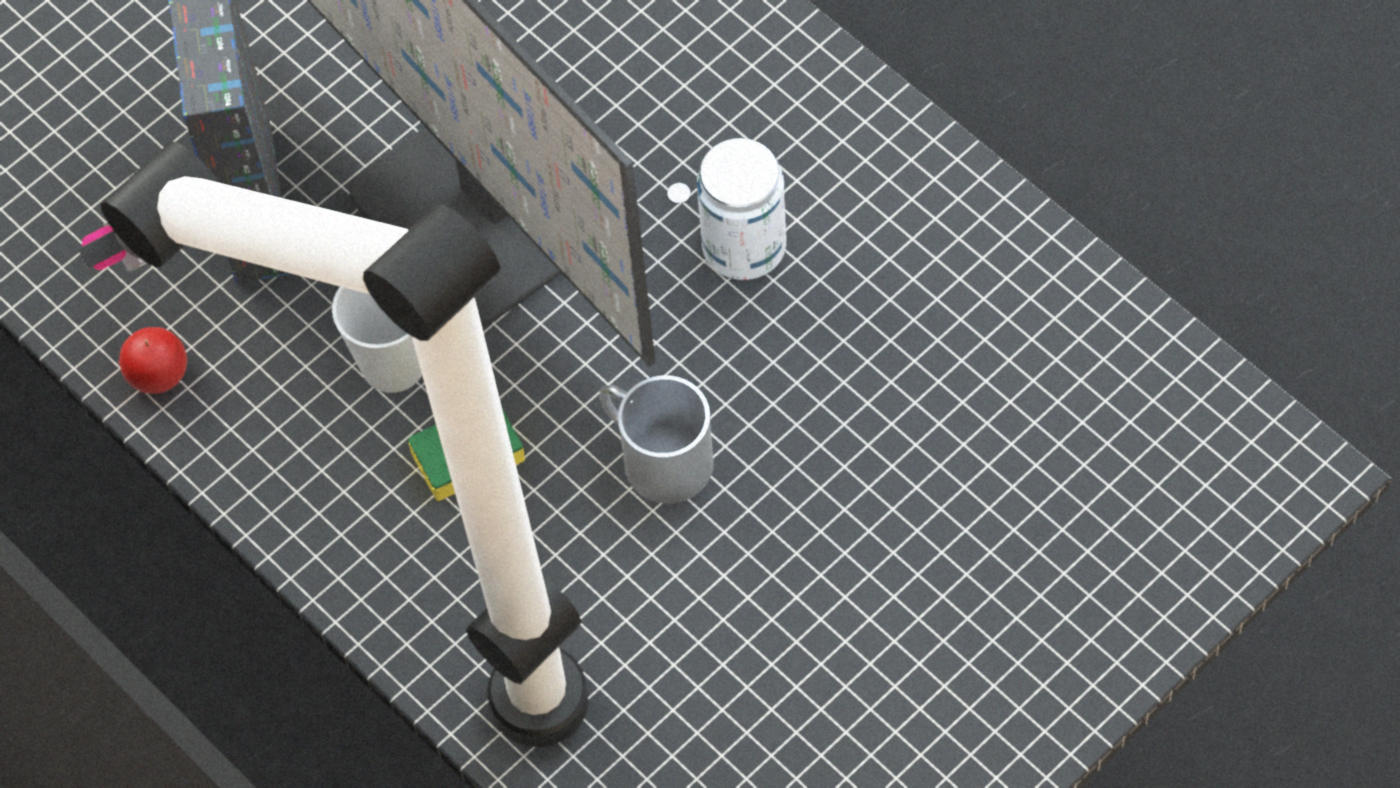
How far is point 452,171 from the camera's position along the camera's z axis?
11.999 feet

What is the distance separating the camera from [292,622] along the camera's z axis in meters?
4.27

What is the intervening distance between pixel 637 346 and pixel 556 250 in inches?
4.80

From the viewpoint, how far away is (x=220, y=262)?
11.913 ft

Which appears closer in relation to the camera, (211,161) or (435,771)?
(211,161)

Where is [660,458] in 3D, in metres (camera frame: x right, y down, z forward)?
(-0.037, 0.060, 3.402)

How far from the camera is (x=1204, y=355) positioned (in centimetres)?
353.5

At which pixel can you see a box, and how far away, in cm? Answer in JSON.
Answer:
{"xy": [225, 105], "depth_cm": 335.0}

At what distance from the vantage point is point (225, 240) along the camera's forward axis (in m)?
2.85

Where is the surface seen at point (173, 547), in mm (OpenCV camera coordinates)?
(-617, 180, 4318)

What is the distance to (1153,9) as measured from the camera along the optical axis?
461.1 centimetres

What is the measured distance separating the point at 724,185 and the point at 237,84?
47.0 cm

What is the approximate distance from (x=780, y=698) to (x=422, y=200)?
640 mm

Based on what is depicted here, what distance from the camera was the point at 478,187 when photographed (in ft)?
11.78

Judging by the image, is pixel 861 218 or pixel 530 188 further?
pixel 861 218

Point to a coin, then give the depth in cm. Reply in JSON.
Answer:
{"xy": [678, 193], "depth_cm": 364.3}

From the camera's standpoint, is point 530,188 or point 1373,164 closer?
point 530,188

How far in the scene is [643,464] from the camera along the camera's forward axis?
3424 mm

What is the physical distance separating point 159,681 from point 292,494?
0.80 m
